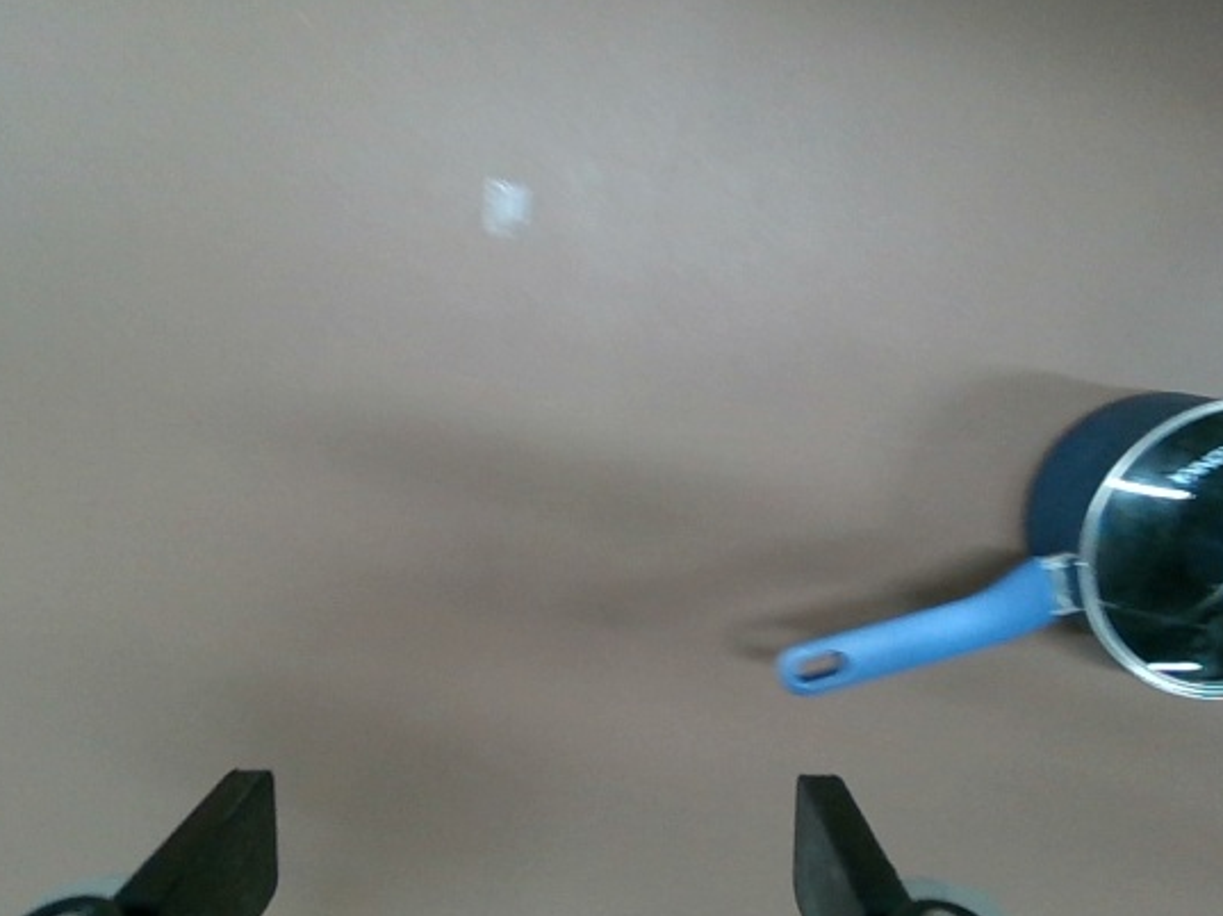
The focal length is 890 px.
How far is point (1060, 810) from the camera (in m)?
0.59
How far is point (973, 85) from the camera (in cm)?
50.9
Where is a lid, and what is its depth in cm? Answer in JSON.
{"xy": [1215, 550], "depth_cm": 46.7}
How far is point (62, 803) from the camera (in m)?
0.61
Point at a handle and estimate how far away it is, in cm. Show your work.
Position in the image: (930, 639)
Endpoints: (784, 686), (1072, 580)
Size in pixels = √((1072 − 784)² + (686 − 580)²) = 307 px
True size ≈ 17.1 cm
Distance from the camera = focal length × true size ÷ size in pixels = 890 × 17.1 ÷ 307 = 49.6 cm
